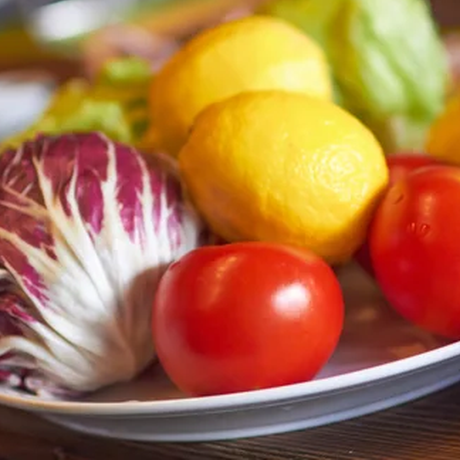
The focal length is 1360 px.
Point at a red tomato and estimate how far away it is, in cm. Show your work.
Position in the image: (246, 318)
Edges: (154, 332), (344, 303)
Size in pixels = sqrt((344 - 154)**2 + (332 - 303)**2) = 192 px
Actual size ~ 7.3 cm
Depth = focal length * actual size / size in pixels = 1360 * 7.3 / 192 = 51.7 cm
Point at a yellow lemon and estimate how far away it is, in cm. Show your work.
Position in the image: (284, 172)
Edges: (185, 144), (378, 198)
Size in pixels = sqrt((378 - 185)**2 + (198 - 144)**2) = 200 px
Actual size ~ 8.2 cm
Depth = focal length * actual size / size in pixels = 1360 * 8.2 / 200 = 55.8 cm
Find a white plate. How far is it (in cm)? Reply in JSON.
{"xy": [332, 392], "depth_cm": 51.7}
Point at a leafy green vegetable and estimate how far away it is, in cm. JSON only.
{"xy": [374, 47], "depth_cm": 70.1}
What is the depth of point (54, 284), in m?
0.538
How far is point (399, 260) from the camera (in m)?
0.541
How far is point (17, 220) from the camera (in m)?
0.552
